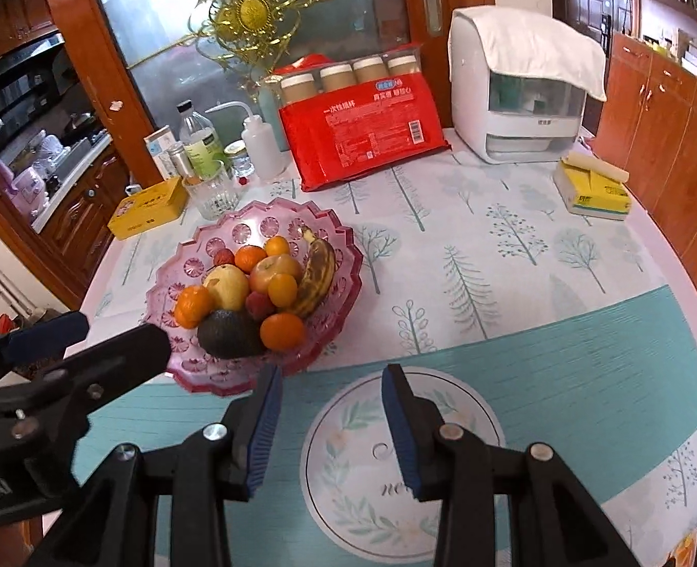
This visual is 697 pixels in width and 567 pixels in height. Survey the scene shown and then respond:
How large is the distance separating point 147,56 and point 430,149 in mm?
633

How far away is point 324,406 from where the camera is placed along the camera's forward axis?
30.8cm

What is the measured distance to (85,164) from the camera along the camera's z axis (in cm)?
110.1

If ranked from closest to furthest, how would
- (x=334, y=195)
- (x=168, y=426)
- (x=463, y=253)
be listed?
(x=168, y=426), (x=463, y=253), (x=334, y=195)

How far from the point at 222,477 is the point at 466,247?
41.1cm

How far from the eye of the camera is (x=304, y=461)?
0.898 feet

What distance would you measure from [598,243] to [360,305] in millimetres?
398

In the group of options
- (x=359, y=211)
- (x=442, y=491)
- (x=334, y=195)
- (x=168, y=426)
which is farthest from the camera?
(x=334, y=195)

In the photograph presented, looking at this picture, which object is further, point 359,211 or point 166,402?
point 359,211

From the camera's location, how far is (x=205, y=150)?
1.744 feet

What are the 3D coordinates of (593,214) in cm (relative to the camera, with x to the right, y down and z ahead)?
(42.4, -12.0, 40.9)

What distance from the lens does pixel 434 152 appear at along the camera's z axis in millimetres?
565

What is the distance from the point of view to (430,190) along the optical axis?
0.49 metres

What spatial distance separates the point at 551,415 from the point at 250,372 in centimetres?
32.4

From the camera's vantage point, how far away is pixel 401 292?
381mm

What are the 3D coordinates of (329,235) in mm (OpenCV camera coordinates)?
(-24, -59, 382)

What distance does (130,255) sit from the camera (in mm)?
521

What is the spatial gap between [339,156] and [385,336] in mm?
307

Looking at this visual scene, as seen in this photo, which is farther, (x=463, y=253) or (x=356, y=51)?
(x=356, y=51)

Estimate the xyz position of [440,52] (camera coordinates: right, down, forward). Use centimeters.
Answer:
(19.7, -47.6, 49.8)

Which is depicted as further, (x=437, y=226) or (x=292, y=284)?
(x=437, y=226)

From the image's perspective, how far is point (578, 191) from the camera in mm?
391

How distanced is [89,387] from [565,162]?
61.5cm
